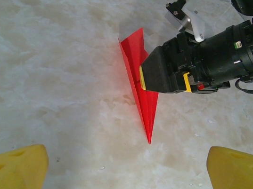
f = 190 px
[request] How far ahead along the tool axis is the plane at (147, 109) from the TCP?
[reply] 18.3 cm
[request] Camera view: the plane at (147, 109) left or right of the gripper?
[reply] Right
